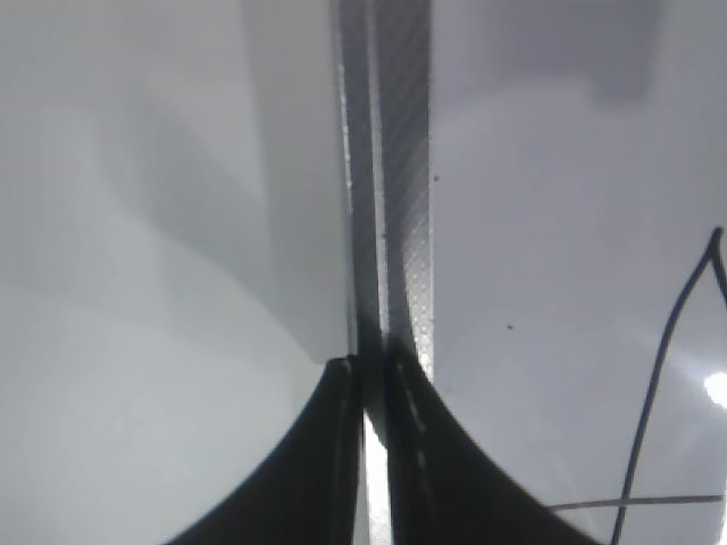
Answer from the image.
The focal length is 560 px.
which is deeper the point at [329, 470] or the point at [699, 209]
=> The point at [699, 209]
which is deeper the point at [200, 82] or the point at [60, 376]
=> The point at [60, 376]
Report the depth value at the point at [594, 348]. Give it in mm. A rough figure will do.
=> Approximately 144 millimeters
